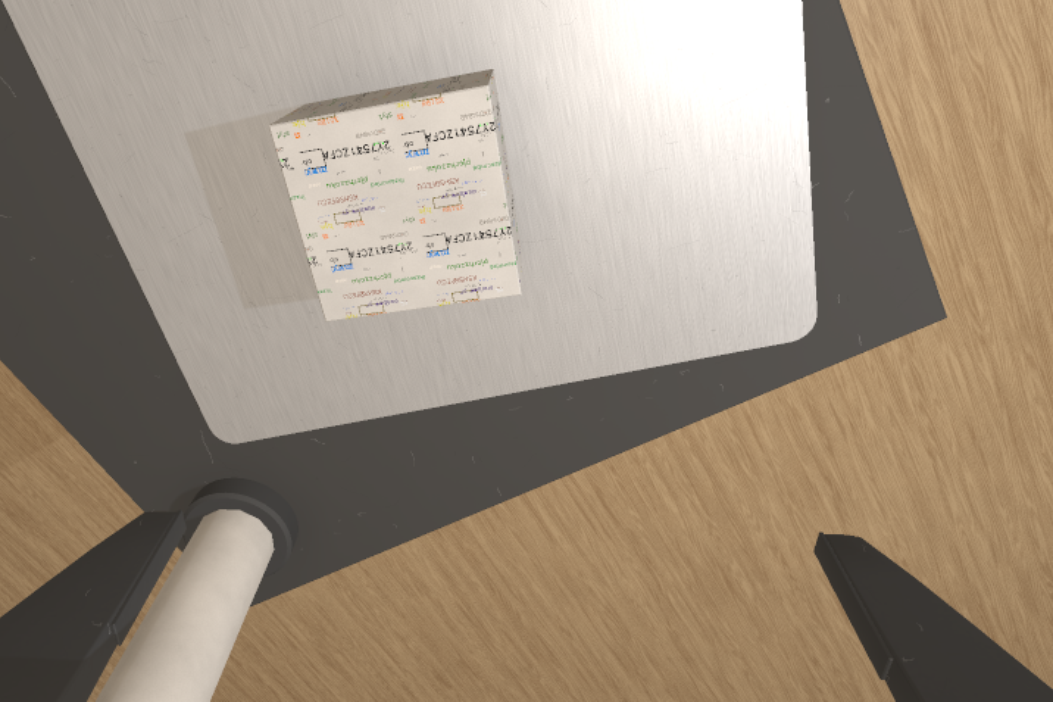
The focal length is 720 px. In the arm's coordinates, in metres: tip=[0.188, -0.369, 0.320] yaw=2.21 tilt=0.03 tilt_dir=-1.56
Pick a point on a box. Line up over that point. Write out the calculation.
Box: pixel (403, 196)
Where the gripper would land: (515, 133)
Error right in the picture ≈ -0.058 m
Error up in the picture ≈ -0.019 m
Picture right, in the arm's axes = (cos(yaw), sin(yaw)) = (cos(2.21), sin(2.21)) = (-0.597, 0.803)
Picture up, in the arm's axes = (-sin(yaw), cos(yaw)) = (-0.803, -0.597)
Move = error right · picture right + error up · picture up = -0.058 · (-0.597, 0.803) + (-0.019) · (-0.803, -0.597) = (0.050, -0.035) m
Goal = tip + move = (0.188, -0.369) + (0.050, -0.035) = (0.238, -0.404) m
Length of the move = √(0.050² + (-0.035)²) = 0.061 m
Lined up before moving (within 0.02 m)? 0.061 ≥ 0.02, so no
